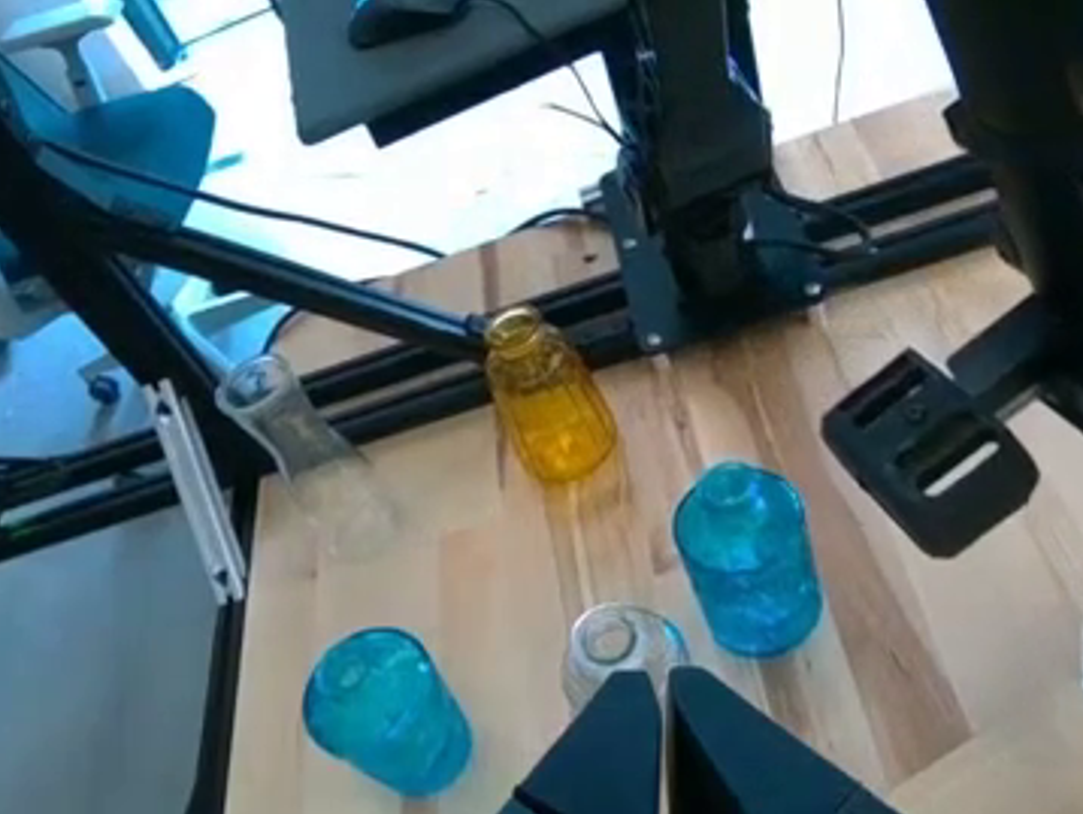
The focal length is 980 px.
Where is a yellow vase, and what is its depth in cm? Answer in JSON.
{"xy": [555, 416], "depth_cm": 59.5}
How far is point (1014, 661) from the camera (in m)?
0.474
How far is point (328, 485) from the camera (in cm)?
62.2
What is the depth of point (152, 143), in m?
1.867
